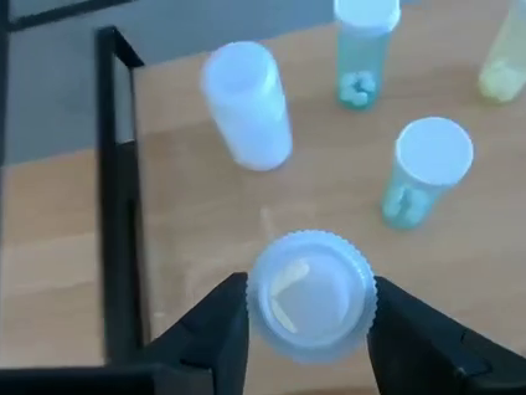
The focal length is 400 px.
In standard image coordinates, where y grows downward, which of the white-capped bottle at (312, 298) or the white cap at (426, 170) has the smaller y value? The white cap
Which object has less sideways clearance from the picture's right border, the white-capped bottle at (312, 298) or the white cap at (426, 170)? The white cap
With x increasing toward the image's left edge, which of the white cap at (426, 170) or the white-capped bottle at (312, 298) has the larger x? The white-capped bottle
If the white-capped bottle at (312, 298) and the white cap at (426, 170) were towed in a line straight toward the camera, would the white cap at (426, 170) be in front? No
